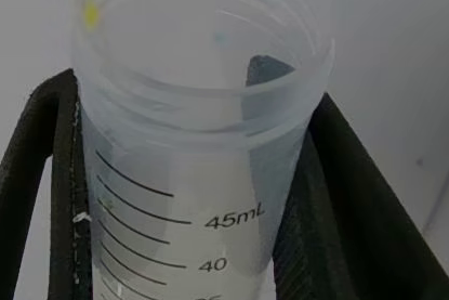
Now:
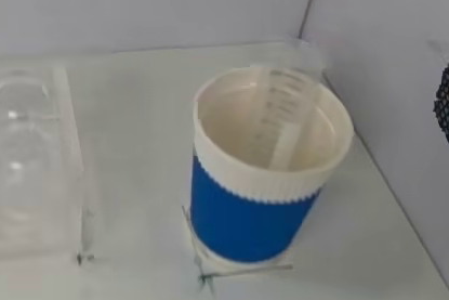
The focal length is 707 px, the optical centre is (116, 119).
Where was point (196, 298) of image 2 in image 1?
out of view
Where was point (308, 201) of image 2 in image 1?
out of view
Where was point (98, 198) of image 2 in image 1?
out of view
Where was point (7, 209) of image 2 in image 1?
out of view
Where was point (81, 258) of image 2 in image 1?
out of view
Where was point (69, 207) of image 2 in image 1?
out of view
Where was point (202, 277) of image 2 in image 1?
out of view
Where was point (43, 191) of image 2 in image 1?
out of view
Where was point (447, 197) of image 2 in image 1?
out of view
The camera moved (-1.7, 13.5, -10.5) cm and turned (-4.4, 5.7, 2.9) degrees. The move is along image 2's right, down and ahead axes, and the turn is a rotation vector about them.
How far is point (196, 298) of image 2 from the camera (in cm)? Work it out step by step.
Same point in image 1: out of view, so can't triangulate
Depth by eye: about 37.1 cm
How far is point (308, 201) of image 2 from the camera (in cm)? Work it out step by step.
Same point in image 1: out of view, so can't triangulate
Depth by eye: about 34.6 cm
